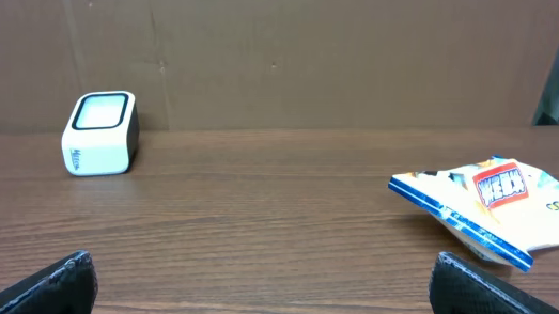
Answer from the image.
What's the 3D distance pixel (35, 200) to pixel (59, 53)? Approximately 0.278 metres.
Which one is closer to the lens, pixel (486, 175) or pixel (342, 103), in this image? Pixel (486, 175), by the look of it.
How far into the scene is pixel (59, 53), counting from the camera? Around 0.569 metres.
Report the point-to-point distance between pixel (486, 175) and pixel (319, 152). It comes to 0.242 metres.
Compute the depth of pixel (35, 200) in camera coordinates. Looks like 0.433 metres.
